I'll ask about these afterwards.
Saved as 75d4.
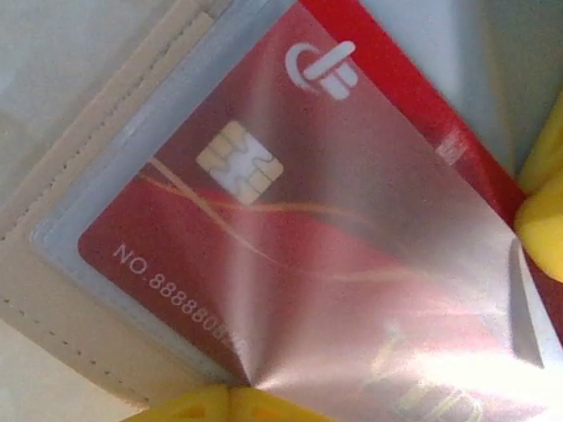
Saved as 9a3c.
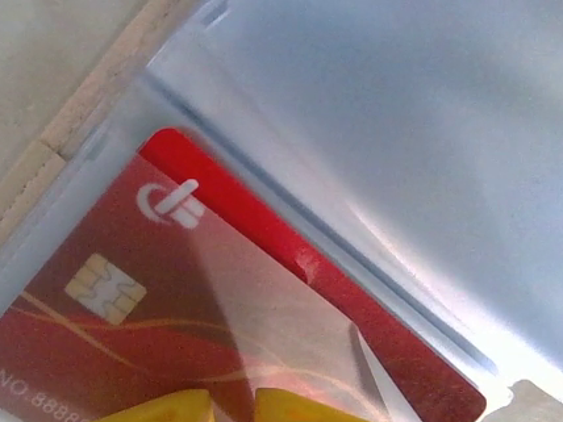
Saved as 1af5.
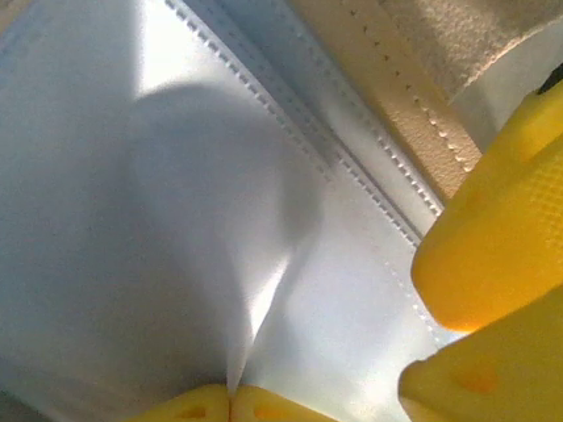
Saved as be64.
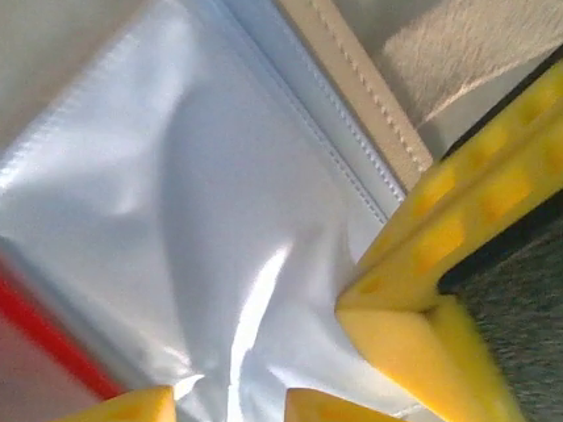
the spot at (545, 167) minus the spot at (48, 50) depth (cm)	-2.7
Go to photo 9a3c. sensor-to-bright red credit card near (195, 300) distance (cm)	9.0
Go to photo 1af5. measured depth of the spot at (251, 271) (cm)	8.7
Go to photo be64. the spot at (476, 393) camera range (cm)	7.7
